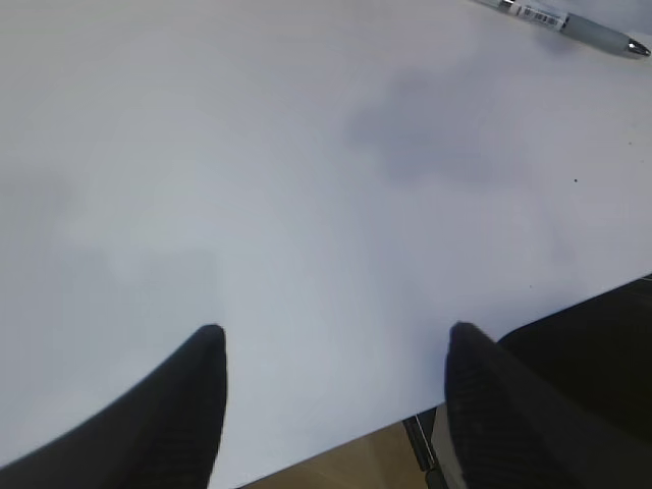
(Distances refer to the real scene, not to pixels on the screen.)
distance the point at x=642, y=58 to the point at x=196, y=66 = 0.282 m
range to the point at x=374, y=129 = 0.320 m
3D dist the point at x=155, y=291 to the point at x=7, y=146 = 0.140 m
